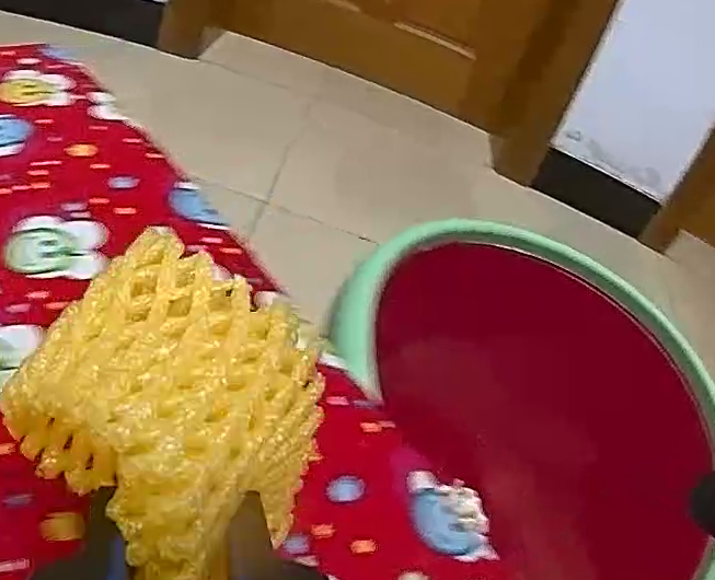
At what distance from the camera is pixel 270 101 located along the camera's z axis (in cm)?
154.1

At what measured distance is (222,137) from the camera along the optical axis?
1.363 m

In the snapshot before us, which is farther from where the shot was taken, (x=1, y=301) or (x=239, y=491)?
(x=1, y=301)

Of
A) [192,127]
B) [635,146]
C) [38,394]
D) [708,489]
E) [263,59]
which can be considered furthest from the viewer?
[263,59]

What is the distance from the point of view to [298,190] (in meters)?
1.314

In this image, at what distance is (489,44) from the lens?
1673 mm

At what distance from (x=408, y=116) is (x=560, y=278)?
4.564ft

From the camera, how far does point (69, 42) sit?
4.855 feet

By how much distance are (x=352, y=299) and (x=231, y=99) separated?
1308 mm

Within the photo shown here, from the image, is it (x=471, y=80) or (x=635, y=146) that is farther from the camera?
(x=471, y=80)

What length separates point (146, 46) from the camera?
156.3cm

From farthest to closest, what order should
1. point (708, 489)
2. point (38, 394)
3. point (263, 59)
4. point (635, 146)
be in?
point (263, 59) → point (635, 146) → point (708, 489) → point (38, 394)

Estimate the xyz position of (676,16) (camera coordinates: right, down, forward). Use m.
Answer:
(0.759, -0.611, 1.328)

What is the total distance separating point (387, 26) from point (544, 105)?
46.5cm

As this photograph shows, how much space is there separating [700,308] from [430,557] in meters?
1.650

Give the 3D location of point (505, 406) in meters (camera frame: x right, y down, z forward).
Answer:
(0.105, 0.078, 0.458)

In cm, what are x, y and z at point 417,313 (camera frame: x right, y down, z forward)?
(3.4, 1.3, 38.3)

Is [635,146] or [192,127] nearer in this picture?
[192,127]

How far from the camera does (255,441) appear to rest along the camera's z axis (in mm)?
118

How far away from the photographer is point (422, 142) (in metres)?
1.629

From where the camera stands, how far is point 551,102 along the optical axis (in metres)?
1.522

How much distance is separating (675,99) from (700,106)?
0.071 metres

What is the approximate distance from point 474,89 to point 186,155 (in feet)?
2.806
